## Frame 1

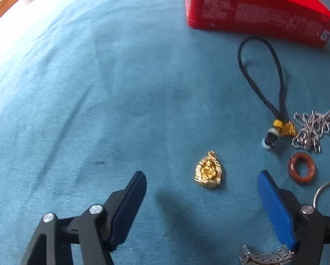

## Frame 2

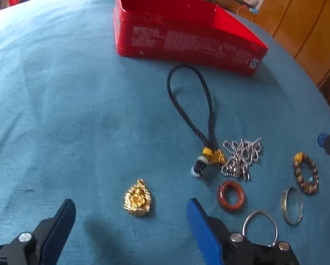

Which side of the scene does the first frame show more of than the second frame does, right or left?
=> Left.
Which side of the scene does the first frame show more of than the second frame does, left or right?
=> Left.
